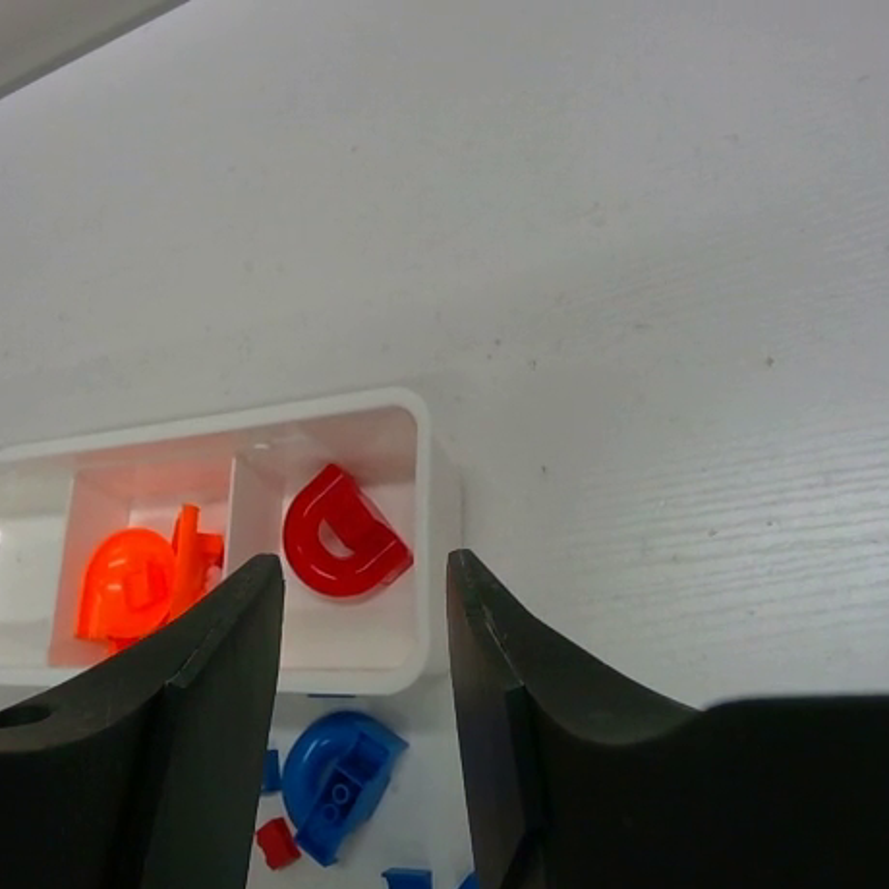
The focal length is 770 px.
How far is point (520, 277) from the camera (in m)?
0.319
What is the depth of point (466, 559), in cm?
13.6
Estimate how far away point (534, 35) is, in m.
0.352
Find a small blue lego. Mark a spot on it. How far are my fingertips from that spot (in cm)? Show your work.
Where the fingertips would meet: pixel (363, 568), depth ≈ 14.9 cm
Small blue lego: pixel (337, 772), depth ≈ 27.2 cm
Ahead = object depth - fingertip depth = 27.2 - 14.9 = 12.3 cm
Right of the fingertips ≈ -1.4 cm
Down from the fingertips ≈ 8.9 cm
Straight-line distance = √(ahead² + right² + down²) = √(12.3² + (-1.4)² + 8.9²) = 15.2 cm
